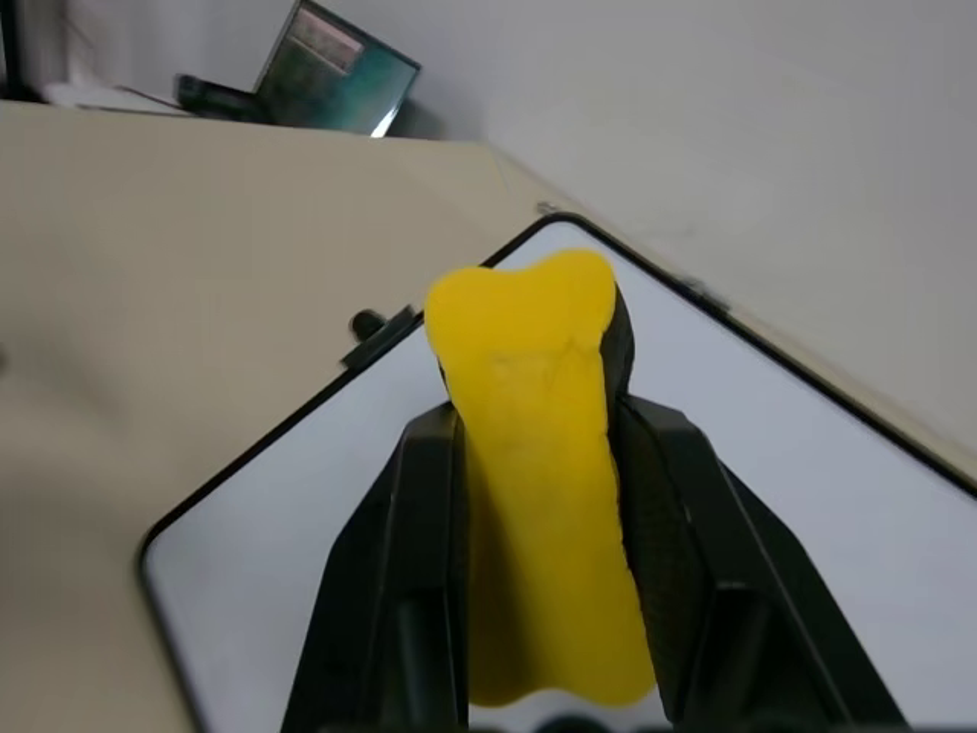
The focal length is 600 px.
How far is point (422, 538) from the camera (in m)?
0.066
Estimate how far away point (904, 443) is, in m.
0.145
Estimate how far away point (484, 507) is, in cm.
8.6
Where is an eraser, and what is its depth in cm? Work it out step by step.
Position in the image: (538, 460)
Endpoints: (518, 271), (557, 687)
Apparent span = √((557 - 518)² + (687 - 271)²) = 418 px
Real span ≈ 6.1 cm
Depth = focal length × real span / apparent span = 600 × 6.1 / 418 = 8.8 cm
